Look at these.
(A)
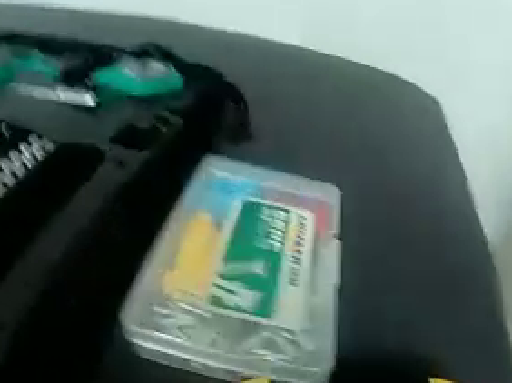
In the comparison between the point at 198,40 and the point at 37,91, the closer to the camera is the point at 37,91.
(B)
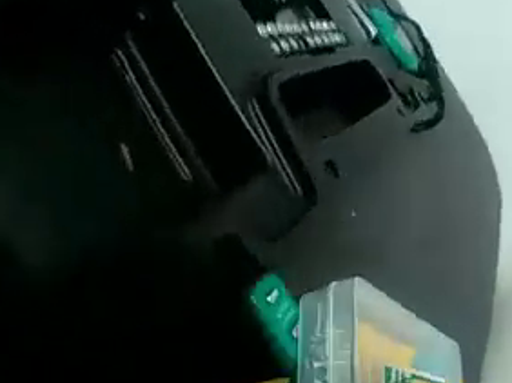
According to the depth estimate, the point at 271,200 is 0.11 m from the camera.
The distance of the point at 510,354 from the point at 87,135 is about 0.84 m.
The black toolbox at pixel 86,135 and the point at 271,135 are 0.06 m apart.
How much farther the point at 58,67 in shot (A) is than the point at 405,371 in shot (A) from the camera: 0.13 m.
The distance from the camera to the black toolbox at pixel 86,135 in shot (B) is 0.10 m.
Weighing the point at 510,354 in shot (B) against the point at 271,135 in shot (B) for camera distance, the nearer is the point at 271,135 in shot (B).
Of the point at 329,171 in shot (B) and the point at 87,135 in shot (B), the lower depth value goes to the point at 87,135 in shot (B).
